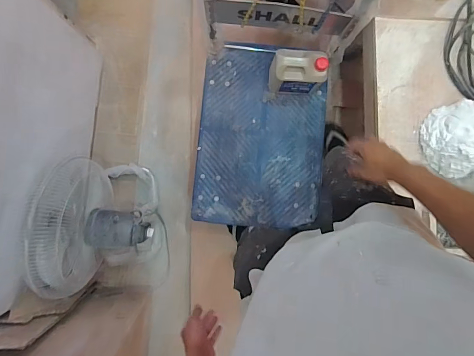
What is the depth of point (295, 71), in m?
1.26
